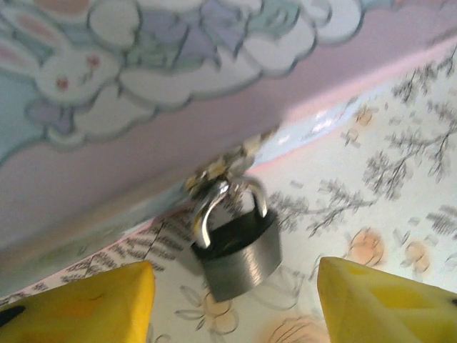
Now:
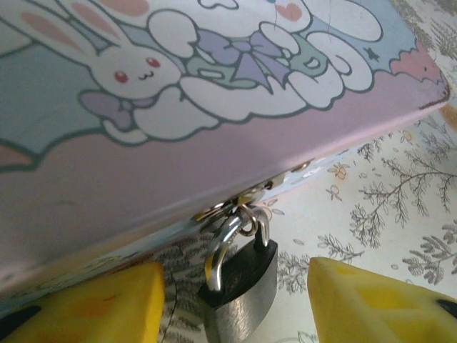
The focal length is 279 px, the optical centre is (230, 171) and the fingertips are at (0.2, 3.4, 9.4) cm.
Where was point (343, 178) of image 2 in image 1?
[366, 122]
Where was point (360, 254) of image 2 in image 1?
[370, 203]
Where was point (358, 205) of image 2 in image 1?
[380, 153]
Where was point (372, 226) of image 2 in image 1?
[394, 176]
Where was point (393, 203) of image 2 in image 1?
[431, 154]
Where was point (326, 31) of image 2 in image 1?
out of view
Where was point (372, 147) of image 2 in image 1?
[417, 87]
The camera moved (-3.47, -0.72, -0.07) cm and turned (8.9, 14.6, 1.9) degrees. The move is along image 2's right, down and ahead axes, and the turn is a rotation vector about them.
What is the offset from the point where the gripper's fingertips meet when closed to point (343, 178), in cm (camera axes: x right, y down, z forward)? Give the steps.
In image 1: (366, 122)
Lens distortion: small
Without the rotation = (366, 122) rotated by (-8.9, -14.6, -1.9) degrees = (284, 165)
Shift in x = 284 − 343 = -59 px
Pixels from centre = 284 − 230 = 54 px
Depth = (focal length × move right − pixels from centre × move ahead) / shift = (279 × (-3.47) − 54 × (-0.07)) / (-59) = (-968.13 − (-3.78)) / (-59) = -964.35 / (-59) = 16.3 cm
Right of the camera = (x − centre x) × depth / focal length = (343 − 230) × 16.3 / 279 = 6.6 cm
Down from the camera = (y − centre y) × depth / focal length = (178 − 171) × 16.3 / 279 = 0.4 cm
Offset = (right, down, depth) − fingertips = (6.6, 0.4, 16.3) − (0.2, 3.4, 9.4) = (6.4, -3.0, 6.9) cm
Between the fingers? no
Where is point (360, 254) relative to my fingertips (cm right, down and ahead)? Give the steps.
In image 1: (370, 203)
Lens distortion: small
Without the rotation = (370, 203) rotated by (-8.9, -14.6, -1.9) degrees = (294, 240)
Shift in x = 294 − 360 = -66 px
Pixels from centre = 294 − 230 = 64 px
Depth = (focal length × move right − pixels from centre × move ahead) / shift = (279 × (-3.47) − 64 × (-0.07)) / (-66) = (-968.13 − (-4.48)) / (-66) = -963.65 / (-66) = 14.6 cm
Right of the camera = (x − centre x) × depth / focal length = (360 − 230) × 14.6 / 279 = 6.8 cm
Down from the camera = (y − centre y) × depth / focal length = (254 − 171) × 14.6 / 279 = 4.3 cm
Offset = (right, down, depth) − fingertips = (6.8, 4.3, 14.6) − (0.2, 3.4, 9.4) = (6.6, 0.9, 5.2) cm
Between the fingers? no
